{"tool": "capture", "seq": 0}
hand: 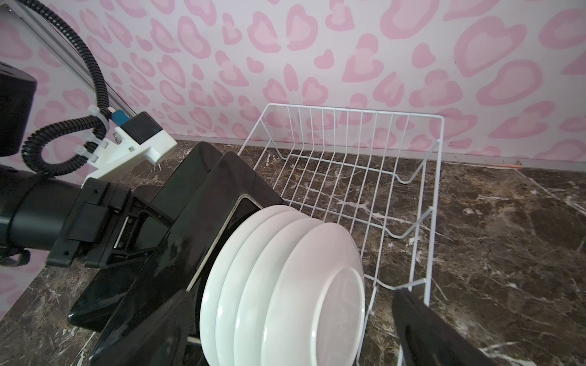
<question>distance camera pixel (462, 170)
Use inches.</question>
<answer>16 inches</answer>
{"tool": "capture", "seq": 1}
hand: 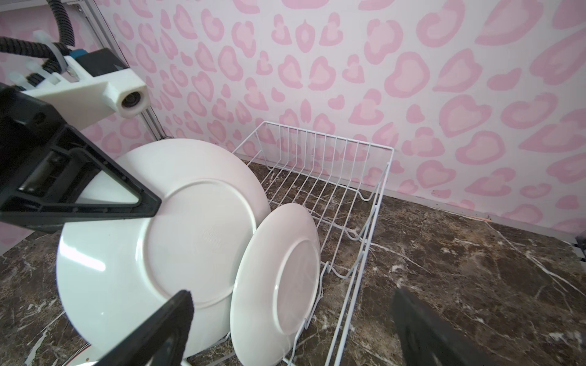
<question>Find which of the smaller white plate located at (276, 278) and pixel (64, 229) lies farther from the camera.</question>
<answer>The smaller white plate located at (276, 278)</answer>
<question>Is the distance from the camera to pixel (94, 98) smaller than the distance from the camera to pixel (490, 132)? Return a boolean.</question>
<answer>True</answer>
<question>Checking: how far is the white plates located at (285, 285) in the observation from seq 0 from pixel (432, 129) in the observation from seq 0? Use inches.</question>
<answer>16 inches</answer>
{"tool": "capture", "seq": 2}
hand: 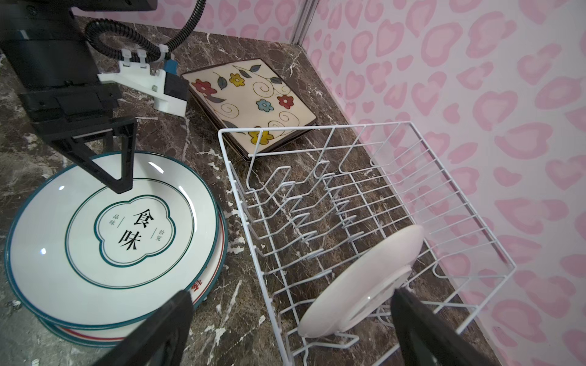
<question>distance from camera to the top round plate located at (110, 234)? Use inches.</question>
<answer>10 inches</answer>
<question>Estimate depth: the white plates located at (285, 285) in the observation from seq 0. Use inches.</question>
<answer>7 inches</answer>
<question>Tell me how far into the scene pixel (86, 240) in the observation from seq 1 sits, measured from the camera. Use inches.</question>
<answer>6 inches</answer>
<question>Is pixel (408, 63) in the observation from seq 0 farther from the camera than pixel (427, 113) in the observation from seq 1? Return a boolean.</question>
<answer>False</answer>
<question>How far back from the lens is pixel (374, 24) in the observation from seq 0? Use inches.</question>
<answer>12 inches</answer>
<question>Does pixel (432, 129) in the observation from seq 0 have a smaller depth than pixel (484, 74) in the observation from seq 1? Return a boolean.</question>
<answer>False</answer>
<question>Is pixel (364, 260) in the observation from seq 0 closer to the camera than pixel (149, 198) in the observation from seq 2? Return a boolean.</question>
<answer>False</answer>
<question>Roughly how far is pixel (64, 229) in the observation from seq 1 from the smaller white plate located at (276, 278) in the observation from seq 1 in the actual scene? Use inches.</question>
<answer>7 inches</answer>
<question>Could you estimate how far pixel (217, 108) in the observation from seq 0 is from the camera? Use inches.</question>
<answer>22 inches</answer>
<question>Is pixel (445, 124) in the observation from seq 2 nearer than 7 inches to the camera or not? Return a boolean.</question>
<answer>False</answer>
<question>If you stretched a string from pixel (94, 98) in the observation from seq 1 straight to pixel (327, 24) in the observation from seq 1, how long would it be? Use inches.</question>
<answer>14 inches</answer>
